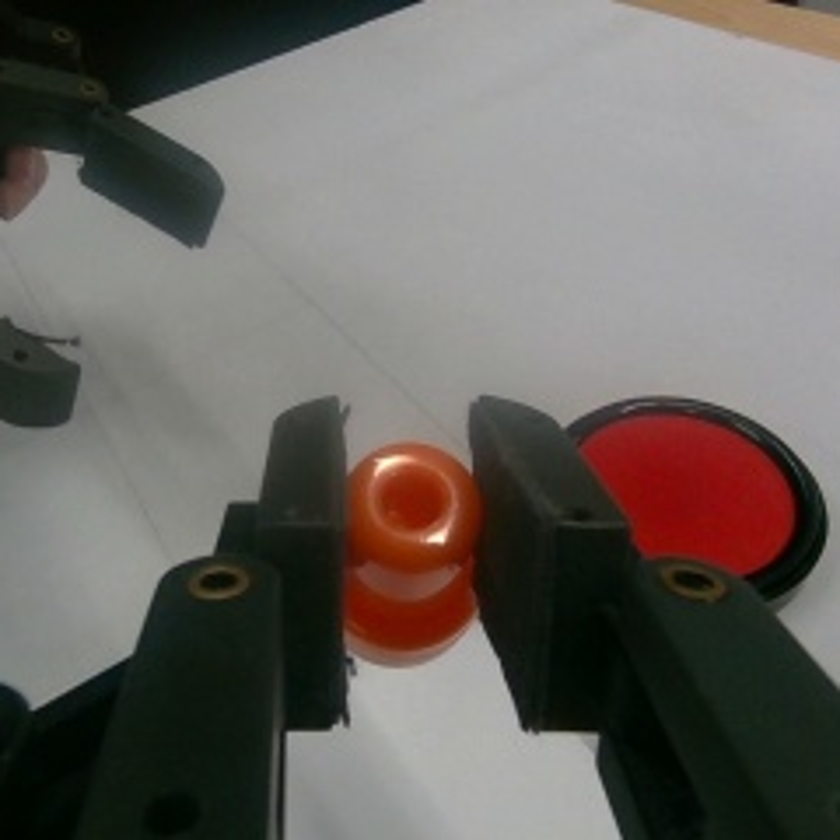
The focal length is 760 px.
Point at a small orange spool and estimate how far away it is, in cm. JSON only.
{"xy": [411, 491], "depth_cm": 9.3}
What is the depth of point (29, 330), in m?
0.315
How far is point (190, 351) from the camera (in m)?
0.289
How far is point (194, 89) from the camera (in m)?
0.468
